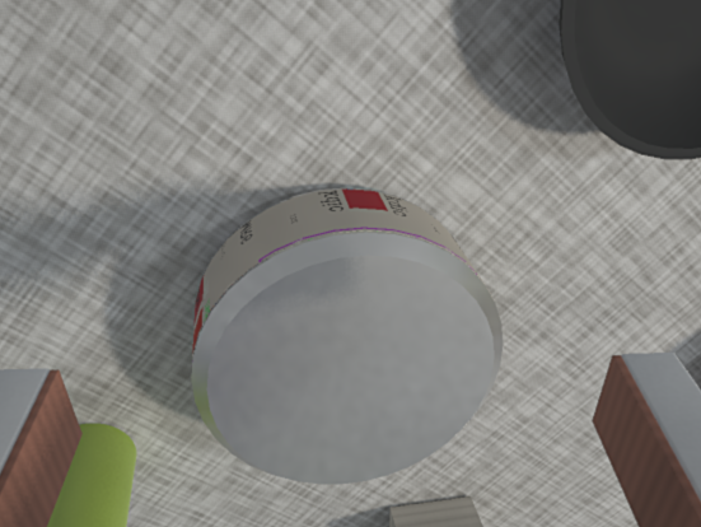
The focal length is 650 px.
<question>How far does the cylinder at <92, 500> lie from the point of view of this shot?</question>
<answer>About 18.3 centimetres</answer>
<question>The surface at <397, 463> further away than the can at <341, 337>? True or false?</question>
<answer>True</answer>
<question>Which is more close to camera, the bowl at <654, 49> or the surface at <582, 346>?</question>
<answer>The bowl at <654, 49></answer>
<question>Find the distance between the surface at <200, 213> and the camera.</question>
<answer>About 17.8 centimetres</answer>
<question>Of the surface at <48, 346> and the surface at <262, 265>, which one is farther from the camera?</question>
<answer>The surface at <48, 346></answer>
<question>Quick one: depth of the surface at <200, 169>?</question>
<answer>About 17.2 centimetres</answer>
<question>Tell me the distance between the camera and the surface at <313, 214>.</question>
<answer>About 16.4 centimetres</answer>
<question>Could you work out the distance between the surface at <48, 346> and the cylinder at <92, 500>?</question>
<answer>About 4.6 centimetres</answer>
